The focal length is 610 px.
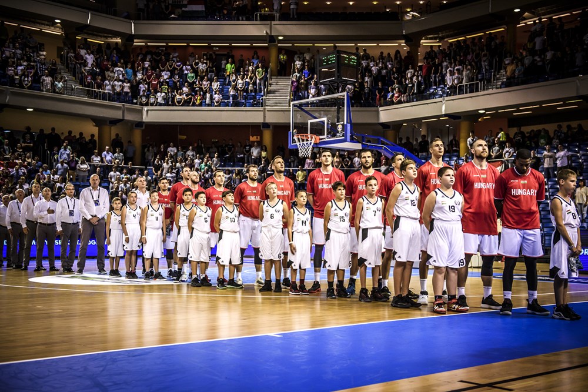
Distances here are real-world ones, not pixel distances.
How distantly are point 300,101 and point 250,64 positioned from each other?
42.6ft

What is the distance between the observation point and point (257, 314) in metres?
8.62

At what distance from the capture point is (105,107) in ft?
102

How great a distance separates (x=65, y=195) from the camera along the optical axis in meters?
16.1

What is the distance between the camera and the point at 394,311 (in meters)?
9.08

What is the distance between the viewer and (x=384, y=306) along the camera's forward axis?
962 cm

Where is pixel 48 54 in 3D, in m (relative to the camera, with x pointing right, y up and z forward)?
(-14.11, 8.14, 35.03)

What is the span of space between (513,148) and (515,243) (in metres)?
17.5

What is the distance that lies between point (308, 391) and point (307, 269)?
12.6 meters

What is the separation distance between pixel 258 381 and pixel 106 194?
1157 cm

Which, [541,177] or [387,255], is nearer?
[541,177]

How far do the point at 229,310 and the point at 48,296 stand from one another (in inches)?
147

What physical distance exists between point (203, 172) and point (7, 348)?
20.9m

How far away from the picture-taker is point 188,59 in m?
37.3

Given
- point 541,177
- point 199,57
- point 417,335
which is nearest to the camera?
point 417,335

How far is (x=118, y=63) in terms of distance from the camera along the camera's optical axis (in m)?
32.2

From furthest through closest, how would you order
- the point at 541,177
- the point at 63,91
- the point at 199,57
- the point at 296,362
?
the point at 199,57
the point at 63,91
the point at 541,177
the point at 296,362

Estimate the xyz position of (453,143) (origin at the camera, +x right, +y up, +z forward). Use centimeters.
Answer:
(787, 261, 3006)

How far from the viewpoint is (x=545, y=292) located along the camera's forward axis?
471 inches

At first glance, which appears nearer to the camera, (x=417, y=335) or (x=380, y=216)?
(x=417, y=335)

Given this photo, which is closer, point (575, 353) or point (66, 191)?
point (575, 353)

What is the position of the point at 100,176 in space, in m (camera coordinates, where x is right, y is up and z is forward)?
(-8.09, 0.83, 25.45)

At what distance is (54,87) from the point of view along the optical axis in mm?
29016
